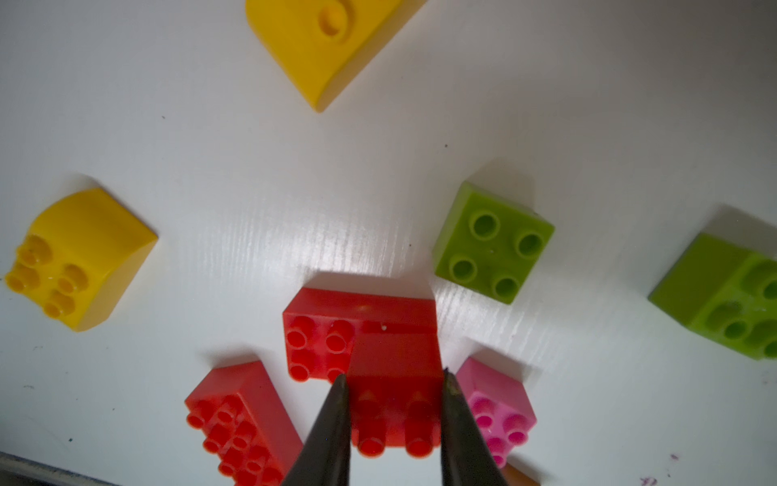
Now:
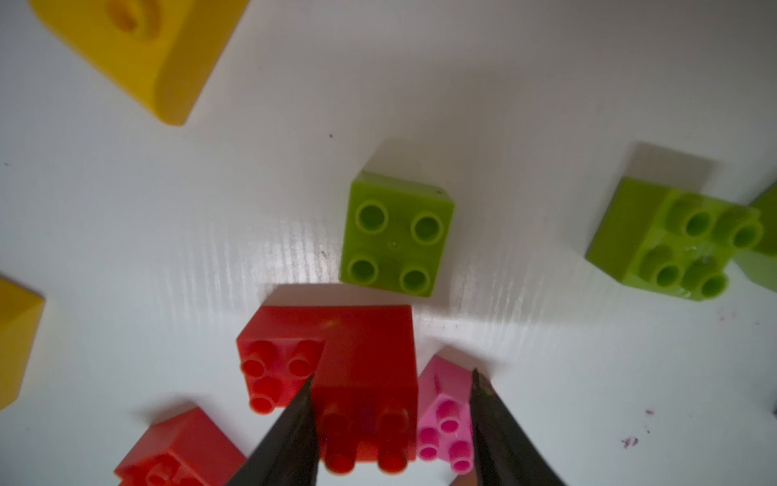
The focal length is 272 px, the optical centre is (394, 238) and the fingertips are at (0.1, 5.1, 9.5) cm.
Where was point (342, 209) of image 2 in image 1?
[441, 211]
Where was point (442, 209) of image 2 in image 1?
[546, 230]
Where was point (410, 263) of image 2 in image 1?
[503, 271]
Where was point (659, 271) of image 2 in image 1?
[729, 324]
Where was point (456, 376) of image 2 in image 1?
[491, 377]
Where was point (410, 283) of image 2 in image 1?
[500, 289]
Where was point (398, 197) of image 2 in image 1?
[509, 212]
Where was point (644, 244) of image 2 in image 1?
[716, 297]
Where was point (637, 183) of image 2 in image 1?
[717, 241]
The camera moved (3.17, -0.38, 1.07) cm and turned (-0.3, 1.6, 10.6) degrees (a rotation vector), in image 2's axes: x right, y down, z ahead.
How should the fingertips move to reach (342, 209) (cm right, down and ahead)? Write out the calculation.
Same point in image 1: (441, 211)
Lens distortion: small
Without the rotation = (441, 211) rotated by (0.3, -1.6, -10.6) degrees = (427, 202)
Shift in x = 427 - 342 = 85 px
Pixels from centre = 427 - 394 = 33 px
Depth = (focal length * move right - pixels from centre * move ahead) / shift = (272 * 3.17 - 33 * 1.07) / 85 = (862.24 - 35.31) / 85 = 826.93 / 85 = 9.7 cm
Right of the camera = (x - centre x) * depth / focal length = (342 - 394) * 9.7 / 272 = -1.9 cm
Down from the camera = (y - centre y) * depth / focal length = (209 - 238) * 9.7 / 272 = -1.0 cm
Offset = (right, down, depth) - fingertips = (-1.9, -1.0, 9.7) - (0.1, 5.1, 9.5) = (-2.0, -6.1, 0.2) cm
Between the fingers? no
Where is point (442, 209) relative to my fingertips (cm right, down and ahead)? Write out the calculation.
Same point in image 1: (546, 230)
Lens distortion: small
Without the rotation = (546, 230) rotated by (0.3, -1.6, -10.6) degrees = (532, 202)
Shift in x = 532 - 442 = 90 px
Pixels from centre = 532 - 394 = 138 px
Depth = (focal length * move right - pixels from centre * move ahead) / shift = (272 * 3.17 - 138 * 1.07) / 90 = (862.24 - 147.66) / 90 = 714.58 / 90 = 7.9 cm
Right of the camera = (x - centre x) * depth / focal length = (442 - 394) * 7.9 / 272 = 1.4 cm
Down from the camera = (y - centre y) * depth / focal length = (209 - 238) * 7.9 / 272 = -0.8 cm
Offset = (right, down, depth) - fingertips = (1.4, -0.8, 7.9) - (0.1, 5.1, 9.5) = (1.3, -5.9, -1.6) cm
Between the fingers? no
